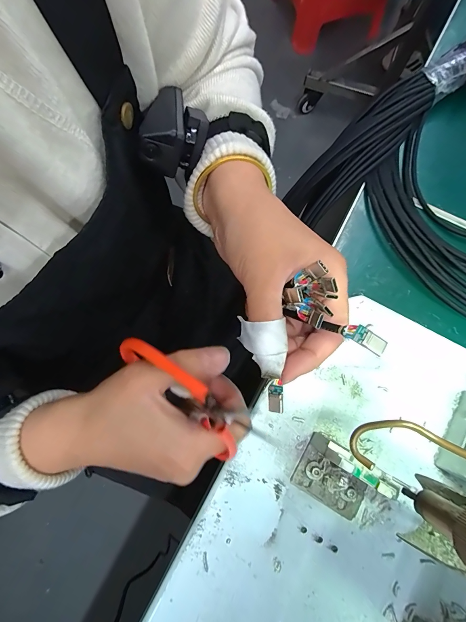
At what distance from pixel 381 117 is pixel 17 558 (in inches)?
51.12

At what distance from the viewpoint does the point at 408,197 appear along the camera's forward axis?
0.927 feet

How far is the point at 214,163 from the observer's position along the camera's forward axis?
0.650 ft

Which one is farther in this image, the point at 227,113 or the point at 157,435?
the point at 227,113

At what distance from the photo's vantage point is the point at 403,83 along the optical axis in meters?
0.288

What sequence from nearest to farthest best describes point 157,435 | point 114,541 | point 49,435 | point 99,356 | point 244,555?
point 157,435
point 49,435
point 244,555
point 99,356
point 114,541

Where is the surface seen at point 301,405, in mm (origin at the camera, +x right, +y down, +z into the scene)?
(52, 71, 232)

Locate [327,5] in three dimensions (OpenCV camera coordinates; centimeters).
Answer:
(38.4, -124.1, 124.9)

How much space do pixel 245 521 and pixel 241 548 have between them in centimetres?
1.7

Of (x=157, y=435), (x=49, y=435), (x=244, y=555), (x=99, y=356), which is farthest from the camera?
(x=99, y=356)

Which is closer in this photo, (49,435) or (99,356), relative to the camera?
(49,435)

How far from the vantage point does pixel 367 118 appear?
292 mm

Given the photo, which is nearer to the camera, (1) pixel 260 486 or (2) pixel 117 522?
(1) pixel 260 486

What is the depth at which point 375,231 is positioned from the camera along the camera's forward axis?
11.01 inches

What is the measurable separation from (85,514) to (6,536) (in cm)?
20.5

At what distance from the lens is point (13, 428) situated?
190mm

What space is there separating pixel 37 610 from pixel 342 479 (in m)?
1.134

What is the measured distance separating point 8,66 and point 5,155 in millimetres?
35

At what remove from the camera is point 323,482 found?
0.216 meters

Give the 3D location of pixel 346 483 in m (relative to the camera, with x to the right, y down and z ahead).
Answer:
(0.080, 0.121, 0.215)

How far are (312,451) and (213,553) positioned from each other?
3.82 inches

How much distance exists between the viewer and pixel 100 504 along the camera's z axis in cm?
99.5

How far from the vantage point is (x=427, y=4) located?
1.018 meters
